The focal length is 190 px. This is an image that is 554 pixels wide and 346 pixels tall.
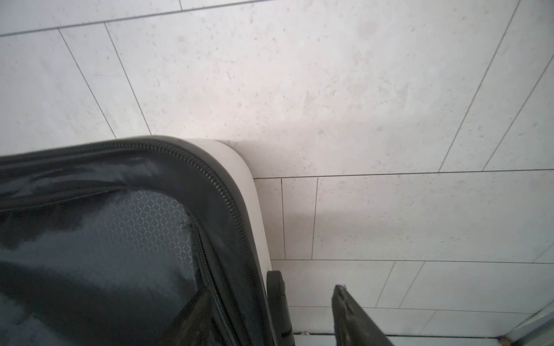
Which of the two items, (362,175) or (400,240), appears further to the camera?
(400,240)

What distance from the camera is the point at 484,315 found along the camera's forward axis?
31.5 cm

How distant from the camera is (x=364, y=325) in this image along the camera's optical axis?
0.212 feet

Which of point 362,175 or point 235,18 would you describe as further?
point 362,175

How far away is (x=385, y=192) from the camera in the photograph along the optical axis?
0.20 meters

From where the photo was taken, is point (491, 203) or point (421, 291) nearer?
point (491, 203)

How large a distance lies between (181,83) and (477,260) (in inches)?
15.19

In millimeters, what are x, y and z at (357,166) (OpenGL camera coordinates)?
(86, 18, -184)

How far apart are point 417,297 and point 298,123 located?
32.6 centimetres

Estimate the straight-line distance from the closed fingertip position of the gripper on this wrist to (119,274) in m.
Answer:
0.12

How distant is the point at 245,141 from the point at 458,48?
0.537 feet

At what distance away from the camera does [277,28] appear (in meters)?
0.13

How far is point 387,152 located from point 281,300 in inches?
5.90

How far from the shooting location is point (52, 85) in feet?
0.54

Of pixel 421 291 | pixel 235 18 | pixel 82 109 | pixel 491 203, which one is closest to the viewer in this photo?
pixel 235 18

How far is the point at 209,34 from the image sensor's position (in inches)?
5.42

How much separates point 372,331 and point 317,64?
150mm

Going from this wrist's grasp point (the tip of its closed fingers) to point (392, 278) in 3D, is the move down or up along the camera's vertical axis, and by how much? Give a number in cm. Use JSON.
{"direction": "down", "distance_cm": 7.4}

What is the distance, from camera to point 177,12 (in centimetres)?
13.3

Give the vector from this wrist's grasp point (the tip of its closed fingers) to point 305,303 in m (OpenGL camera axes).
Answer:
(0.068, -0.138, -0.239)

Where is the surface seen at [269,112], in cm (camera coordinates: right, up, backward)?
(0.1, 5.8, -16.3)

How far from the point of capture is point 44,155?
101 millimetres

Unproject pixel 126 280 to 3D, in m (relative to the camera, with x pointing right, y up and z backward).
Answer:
(-0.106, -0.067, -0.147)

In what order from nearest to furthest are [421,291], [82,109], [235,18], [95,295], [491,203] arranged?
[235,18] < [95,295] < [82,109] < [491,203] < [421,291]

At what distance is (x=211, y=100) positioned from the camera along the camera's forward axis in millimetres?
162

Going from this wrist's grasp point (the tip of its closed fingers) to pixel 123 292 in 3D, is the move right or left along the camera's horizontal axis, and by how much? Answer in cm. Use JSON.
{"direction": "left", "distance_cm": 11.0}

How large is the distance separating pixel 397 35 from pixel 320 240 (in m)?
0.20
